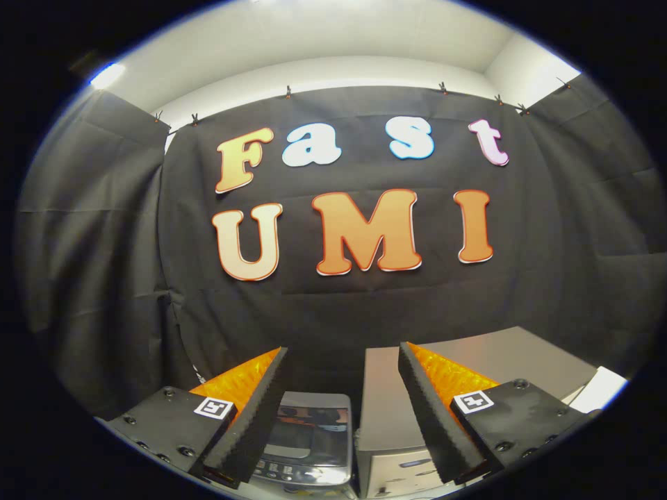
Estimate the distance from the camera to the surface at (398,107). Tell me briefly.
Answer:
Looks like 34.2 inches.
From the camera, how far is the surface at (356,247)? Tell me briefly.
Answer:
It's roughly 31.1 inches from the lens.
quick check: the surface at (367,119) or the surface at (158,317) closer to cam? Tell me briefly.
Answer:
The surface at (158,317) is closer to the camera.
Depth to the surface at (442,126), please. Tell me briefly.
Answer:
That's 32.4 inches.
